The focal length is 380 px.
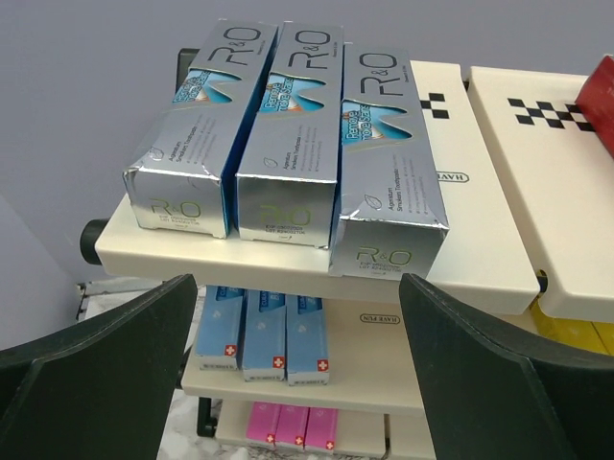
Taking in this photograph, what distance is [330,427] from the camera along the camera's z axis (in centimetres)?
48.2

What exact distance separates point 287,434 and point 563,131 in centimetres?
44.3

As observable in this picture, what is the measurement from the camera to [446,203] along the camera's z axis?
225 mm

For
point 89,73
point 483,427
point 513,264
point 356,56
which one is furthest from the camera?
point 89,73

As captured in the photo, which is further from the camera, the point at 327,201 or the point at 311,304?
the point at 311,304

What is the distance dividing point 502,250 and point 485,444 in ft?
0.48

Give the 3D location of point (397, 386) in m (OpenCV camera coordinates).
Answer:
(0.083, 0.143, 0.351)

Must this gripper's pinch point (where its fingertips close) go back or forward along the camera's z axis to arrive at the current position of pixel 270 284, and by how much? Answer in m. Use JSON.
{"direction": "forward", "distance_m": 0.047}

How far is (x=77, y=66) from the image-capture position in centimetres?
39.8

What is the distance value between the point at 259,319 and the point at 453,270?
212 mm

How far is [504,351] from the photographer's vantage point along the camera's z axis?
0.233 ft

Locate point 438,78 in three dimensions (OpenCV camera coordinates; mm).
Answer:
(113, -137, 326)

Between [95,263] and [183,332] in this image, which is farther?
[95,263]

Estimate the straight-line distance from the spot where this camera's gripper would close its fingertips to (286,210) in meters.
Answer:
0.04

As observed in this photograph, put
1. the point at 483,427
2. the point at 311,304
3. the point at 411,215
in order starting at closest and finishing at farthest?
the point at 483,427 → the point at 411,215 → the point at 311,304

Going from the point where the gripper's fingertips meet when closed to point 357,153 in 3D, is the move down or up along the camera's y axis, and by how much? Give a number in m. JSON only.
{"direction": "up", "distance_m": 0.059}

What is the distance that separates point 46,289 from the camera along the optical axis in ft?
1.94

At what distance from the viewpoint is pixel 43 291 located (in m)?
0.59

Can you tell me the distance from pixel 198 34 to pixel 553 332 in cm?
47.2

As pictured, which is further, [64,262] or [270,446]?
[64,262]

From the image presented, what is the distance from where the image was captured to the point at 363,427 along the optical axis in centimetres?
51.4

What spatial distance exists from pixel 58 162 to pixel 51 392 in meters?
0.52

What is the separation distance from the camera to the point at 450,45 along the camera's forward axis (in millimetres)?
443

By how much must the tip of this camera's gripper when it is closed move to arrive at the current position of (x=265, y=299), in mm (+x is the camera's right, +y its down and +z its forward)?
(-37, 45, 223)

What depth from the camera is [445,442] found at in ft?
0.32

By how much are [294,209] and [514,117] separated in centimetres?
21.9

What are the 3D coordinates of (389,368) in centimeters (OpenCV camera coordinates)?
(7.7, 13.0, 36.2)
